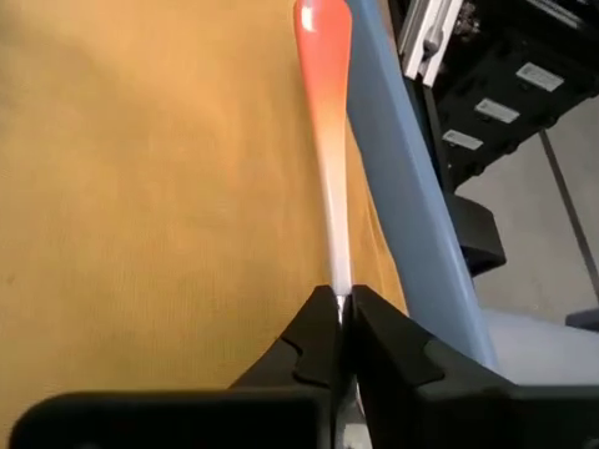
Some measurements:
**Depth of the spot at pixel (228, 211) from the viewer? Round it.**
Along the camera's viewing axis, the spot at pixel (228, 211) is 12 cm out.

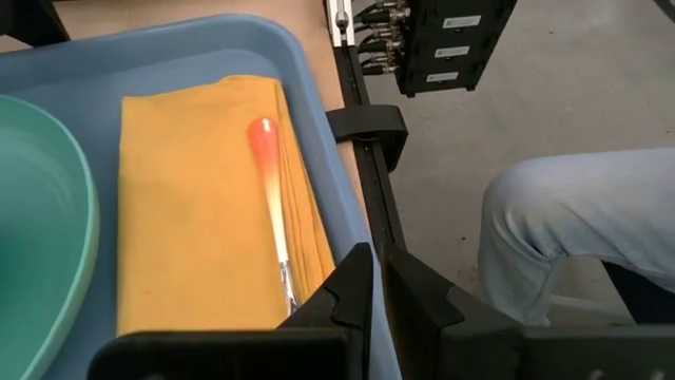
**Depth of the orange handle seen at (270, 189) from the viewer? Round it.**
Along the camera's viewing axis, the orange handle seen at (270, 189) is 22 cm out.

